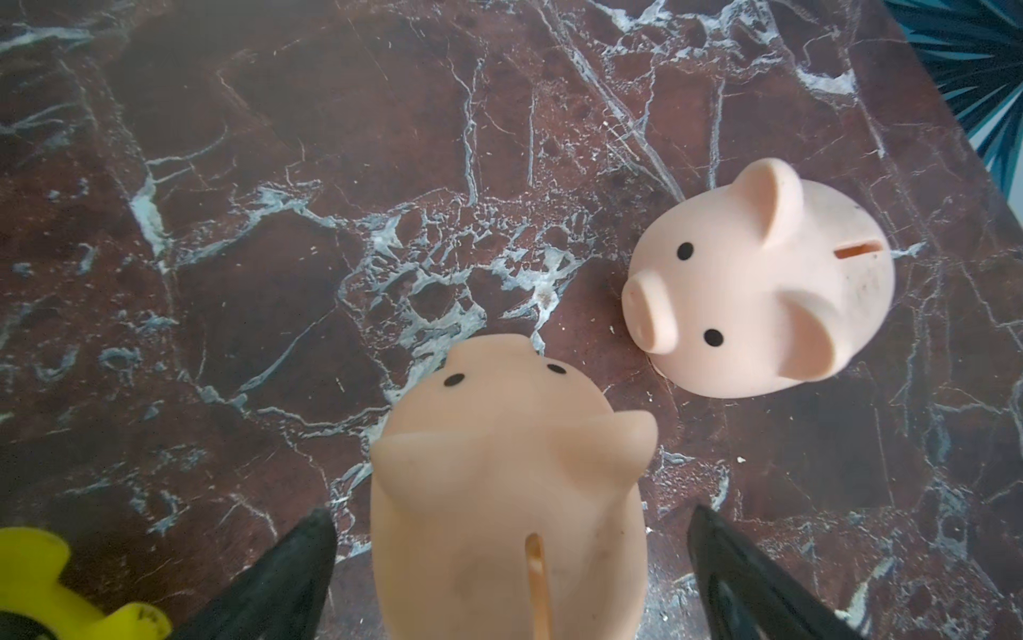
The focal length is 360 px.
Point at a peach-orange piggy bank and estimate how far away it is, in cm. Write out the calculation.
Location: (758, 289)
Opposite edges: (706, 192), (810, 380)
Size in the image = √((810 − 706)² + (380 − 192)²) = 215 px
Real size ≈ 8.6 cm
Depth = focal length × real size / size in the image = 360 × 8.6 / 215 = 14.4 cm
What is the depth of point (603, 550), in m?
0.10
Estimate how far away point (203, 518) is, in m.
0.17
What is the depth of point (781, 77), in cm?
30.8
